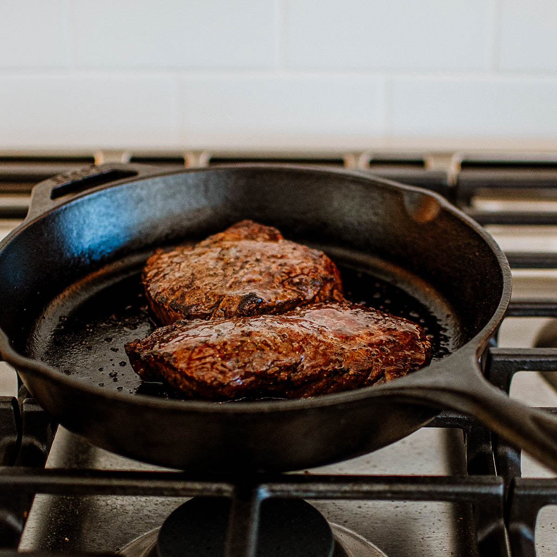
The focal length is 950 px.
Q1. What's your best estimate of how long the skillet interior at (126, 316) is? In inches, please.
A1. 9.8 in or so.

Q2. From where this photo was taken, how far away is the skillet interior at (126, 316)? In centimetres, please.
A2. It's 57.0 cm away.

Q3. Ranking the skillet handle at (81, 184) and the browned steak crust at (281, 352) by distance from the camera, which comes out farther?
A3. Farther: the skillet handle

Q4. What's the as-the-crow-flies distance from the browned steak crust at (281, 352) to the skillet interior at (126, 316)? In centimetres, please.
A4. They're about 12.9 cm apart.

